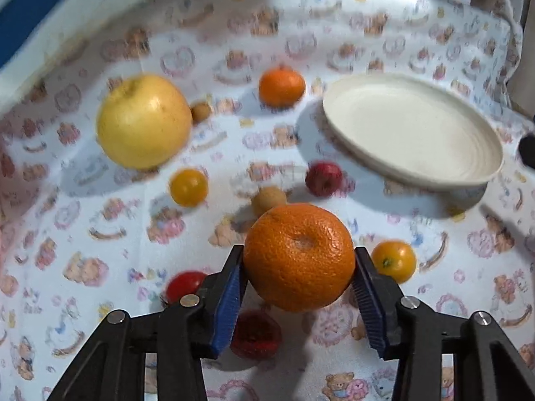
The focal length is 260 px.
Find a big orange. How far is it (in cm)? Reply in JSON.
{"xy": [299, 250], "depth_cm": 9.7}
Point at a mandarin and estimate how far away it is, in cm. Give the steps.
Position in the image: (280, 86)
Edge pixels: (258, 87), (305, 87)
Size in pixels = 305 - 258 = 47 px
Actual size ≈ 4.8 cm
Distance = focal length · actual size / size in pixels = 260 · 4.8 / 47 = 26.6 cm
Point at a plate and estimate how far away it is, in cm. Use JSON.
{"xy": [408, 129], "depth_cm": 24.4}
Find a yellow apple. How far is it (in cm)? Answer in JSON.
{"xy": [145, 116], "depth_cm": 16.4}
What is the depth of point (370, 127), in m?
0.244
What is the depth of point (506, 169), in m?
0.216
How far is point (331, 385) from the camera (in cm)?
10.3
